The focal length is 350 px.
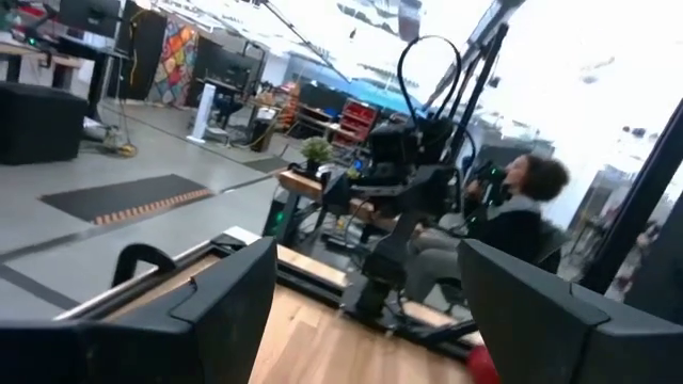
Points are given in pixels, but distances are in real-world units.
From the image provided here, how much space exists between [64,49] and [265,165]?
268.7 centimetres

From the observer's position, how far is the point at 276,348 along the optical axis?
0.559m

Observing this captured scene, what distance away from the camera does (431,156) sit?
0.456 meters

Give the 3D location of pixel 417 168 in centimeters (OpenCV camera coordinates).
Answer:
(9.8, -3.6, 46.0)

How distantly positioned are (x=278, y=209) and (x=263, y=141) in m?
3.723

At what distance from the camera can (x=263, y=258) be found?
8.9 centimetres

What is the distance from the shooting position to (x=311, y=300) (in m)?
0.729

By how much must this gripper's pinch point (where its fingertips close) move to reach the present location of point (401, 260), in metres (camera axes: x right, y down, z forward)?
(0.104, 0.111, 0.573)

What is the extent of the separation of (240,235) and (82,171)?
295.0cm

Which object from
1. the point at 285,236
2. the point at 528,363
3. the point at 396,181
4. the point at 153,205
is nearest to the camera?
the point at 528,363

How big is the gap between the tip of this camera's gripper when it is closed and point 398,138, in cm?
35.8

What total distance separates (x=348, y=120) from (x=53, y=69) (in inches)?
140.48

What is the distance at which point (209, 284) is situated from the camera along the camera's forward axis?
72 millimetres

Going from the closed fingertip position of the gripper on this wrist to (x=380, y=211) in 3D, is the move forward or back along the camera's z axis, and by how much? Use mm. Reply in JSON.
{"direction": "forward", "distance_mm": 349}

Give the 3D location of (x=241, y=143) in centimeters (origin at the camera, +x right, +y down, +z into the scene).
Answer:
(-171.3, -86.3, 580.0)

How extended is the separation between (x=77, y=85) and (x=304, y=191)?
10.762ft

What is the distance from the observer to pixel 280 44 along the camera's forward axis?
17.633ft

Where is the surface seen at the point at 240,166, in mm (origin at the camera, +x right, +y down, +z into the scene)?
(-1457, -395, 4885)

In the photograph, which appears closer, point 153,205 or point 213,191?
point 153,205

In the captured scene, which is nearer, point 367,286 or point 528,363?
point 528,363

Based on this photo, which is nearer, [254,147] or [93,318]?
[93,318]

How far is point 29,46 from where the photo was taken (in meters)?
2.875

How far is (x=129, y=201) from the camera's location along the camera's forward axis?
9.111 feet

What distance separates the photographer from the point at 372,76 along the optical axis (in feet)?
17.197

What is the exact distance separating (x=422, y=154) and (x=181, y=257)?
0.503 meters

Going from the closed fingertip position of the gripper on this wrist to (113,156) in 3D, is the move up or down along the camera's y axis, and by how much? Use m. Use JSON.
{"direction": "up", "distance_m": 0.422}

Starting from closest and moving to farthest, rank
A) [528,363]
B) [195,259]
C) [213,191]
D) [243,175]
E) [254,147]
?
[528,363] < [195,259] < [213,191] < [243,175] < [254,147]
